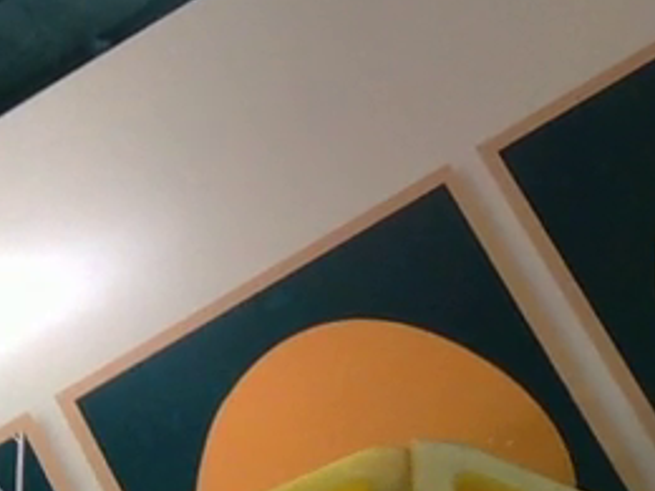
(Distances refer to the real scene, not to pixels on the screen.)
How far would I have to move to get from point (384, 89) to point (333, 11) in a straight line?
=> 68 millimeters.
How far is point (384, 89) from where the picture was taken?
=> 703 millimeters.
Which is the more faraway one, point (21, 41) or point (192, 439)?
=> Point (21, 41).
Looking at this photo, what's the depth of point (177, 227)?
=> 722 millimeters.
How far away does point (333, 11) sit from the point where this was shot?
=> 706 millimeters.
Where along the depth axis is point (469, 31), counting from the camera?
=> 695 millimeters.
